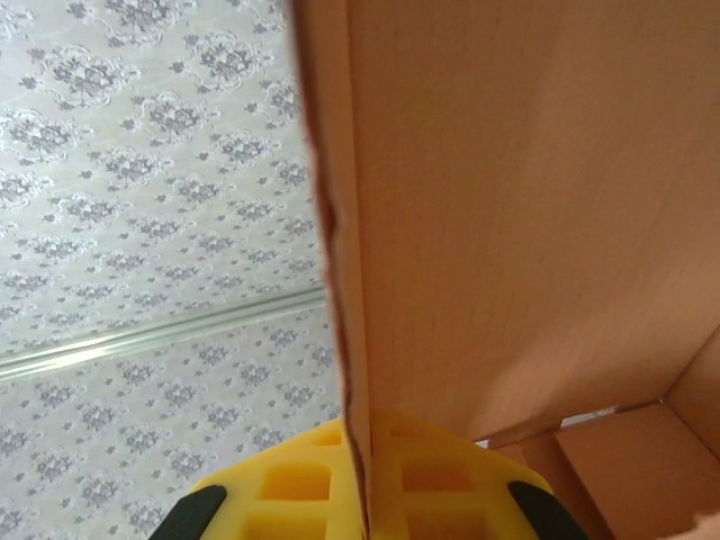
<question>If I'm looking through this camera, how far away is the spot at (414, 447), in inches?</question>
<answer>It's about 2.9 in away.</answer>
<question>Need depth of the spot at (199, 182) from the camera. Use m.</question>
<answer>Somewhere near 0.550 m.</answer>
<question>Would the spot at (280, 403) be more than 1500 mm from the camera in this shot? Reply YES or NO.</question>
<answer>NO.</answer>
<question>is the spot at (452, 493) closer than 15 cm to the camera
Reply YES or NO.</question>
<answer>YES.</answer>
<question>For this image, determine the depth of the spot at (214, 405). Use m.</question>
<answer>About 0.733 m.</answer>
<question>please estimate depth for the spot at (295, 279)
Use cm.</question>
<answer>Estimated at 80.0 cm.</answer>
